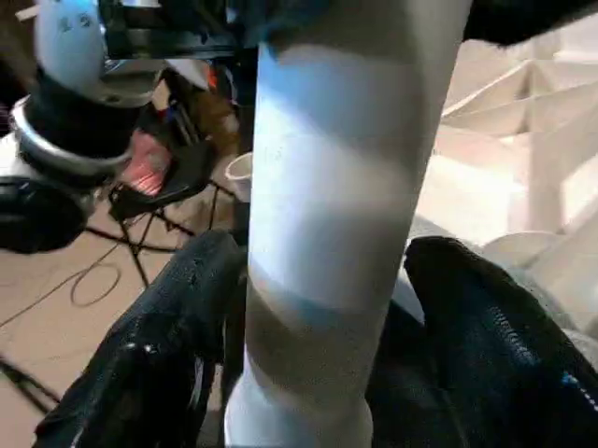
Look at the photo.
Taking depth into account, what's the distance between pixel [343, 147] and the leg at [336, 234] (cm)? Digits only.
1.9
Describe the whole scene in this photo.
A large white cylindrical object stands upright between two dark, shiny gripper fingers. At the left is part of a white and black robot arm, with a dark folding-style chair and a cable on a pale floor behind it. Pale, angular partitions or containers are on the right.
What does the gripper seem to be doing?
Gripping or reaching around a white object
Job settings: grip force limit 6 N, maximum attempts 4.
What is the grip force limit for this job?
6 N
i need the depth for pixel [365, 145]
Use cm. Digits only.
7.2
Report the depth value at the leg at [336, 234]. Use cm. Digits only.
8.0
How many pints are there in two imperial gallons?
16 pints
what is distance of pixel [325, 190] to the camera
Use cm. Digits only.
7.7
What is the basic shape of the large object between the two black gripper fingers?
A cylinder, like a tube
